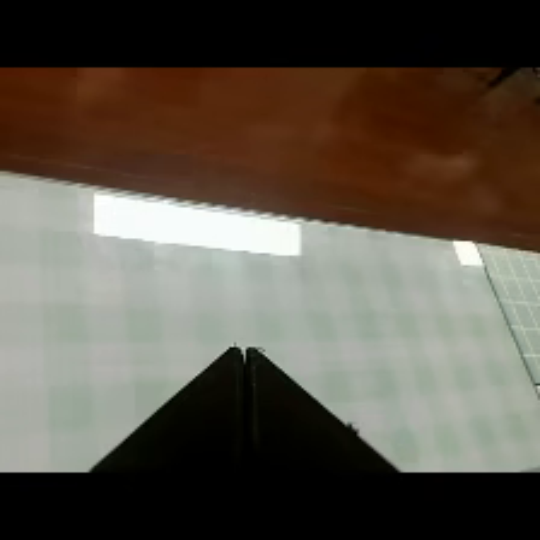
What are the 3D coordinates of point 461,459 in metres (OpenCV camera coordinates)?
(0.261, 0.224, 0.719)

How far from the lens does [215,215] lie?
2.245ft

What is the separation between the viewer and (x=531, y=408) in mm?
843

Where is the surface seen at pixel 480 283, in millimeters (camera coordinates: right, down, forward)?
(367, 6, 927)

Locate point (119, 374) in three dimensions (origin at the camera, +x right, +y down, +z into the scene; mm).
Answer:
(-122, 88, 534)

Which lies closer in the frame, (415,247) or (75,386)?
(75,386)

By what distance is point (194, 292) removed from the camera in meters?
0.618

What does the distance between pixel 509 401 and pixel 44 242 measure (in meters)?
0.661

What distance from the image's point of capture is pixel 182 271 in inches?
24.48

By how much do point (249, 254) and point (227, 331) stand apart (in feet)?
0.360

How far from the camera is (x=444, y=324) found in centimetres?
82.7

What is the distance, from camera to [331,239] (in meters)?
0.776

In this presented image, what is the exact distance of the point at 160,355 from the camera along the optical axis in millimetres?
565

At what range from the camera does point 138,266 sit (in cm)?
59.5

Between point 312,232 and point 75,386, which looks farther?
point 312,232

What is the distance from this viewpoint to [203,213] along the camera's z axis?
0.676 meters

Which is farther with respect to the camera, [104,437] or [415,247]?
[415,247]

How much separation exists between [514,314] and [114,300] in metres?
0.672

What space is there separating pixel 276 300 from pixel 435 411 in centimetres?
25.6

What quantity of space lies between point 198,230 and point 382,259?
0.292 meters

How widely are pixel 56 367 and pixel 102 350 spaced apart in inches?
1.78
